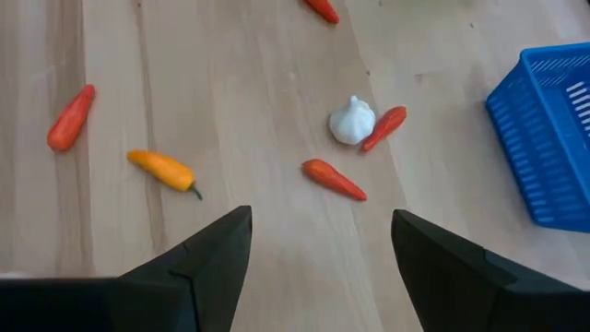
Tell me which way the red pepper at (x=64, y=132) should move sideways to be centred in the frame.
1. right
2. left

1

Going by the photo, to move the blue basket at (x=537, y=104) to where the garlic bulb is, would you go right or left?
1. right
2. left

2

